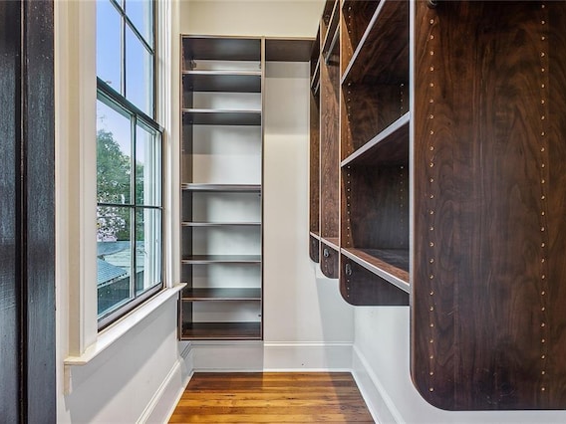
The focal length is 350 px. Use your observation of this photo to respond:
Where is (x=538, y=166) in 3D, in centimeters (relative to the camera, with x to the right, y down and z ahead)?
(53, -9, 72)

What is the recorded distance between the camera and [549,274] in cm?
72

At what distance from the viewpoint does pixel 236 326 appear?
2643 millimetres

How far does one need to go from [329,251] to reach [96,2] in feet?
4.88

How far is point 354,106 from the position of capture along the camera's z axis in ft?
4.69

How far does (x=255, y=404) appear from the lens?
2210 millimetres

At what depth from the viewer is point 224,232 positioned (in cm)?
274

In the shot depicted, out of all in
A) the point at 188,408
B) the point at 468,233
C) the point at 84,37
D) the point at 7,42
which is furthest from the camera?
the point at 188,408

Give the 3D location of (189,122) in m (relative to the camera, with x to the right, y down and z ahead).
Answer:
(-0.68, -0.65, 2.58)

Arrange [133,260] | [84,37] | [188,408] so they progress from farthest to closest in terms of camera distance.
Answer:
[188,408], [133,260], [84,37]

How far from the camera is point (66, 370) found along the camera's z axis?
1.09 meters

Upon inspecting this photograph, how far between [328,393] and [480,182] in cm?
208

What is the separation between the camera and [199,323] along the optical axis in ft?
8.84

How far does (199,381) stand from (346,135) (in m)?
2.05

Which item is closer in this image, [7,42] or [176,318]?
[7,42]

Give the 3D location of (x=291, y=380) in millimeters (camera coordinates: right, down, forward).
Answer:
(62, 1219, 2533)

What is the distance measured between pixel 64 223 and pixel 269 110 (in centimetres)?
191

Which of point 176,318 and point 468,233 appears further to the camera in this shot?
point 176,318

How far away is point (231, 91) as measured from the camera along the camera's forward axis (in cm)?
271

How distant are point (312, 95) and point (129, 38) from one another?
1300 mm

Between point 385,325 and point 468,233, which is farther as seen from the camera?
point 385,325

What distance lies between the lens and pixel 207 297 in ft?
8.10

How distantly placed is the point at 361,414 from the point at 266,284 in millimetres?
1090
